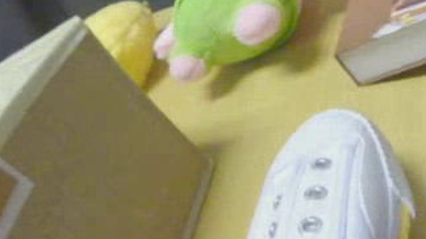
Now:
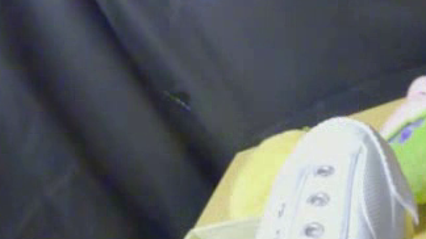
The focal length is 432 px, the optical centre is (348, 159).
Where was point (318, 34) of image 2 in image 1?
out of view
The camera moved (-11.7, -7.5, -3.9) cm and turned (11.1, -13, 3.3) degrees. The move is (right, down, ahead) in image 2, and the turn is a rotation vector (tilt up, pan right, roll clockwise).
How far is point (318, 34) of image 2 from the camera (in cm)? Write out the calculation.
In image 1: out of view, so can't triangulate
Depth: about 83.3 cm
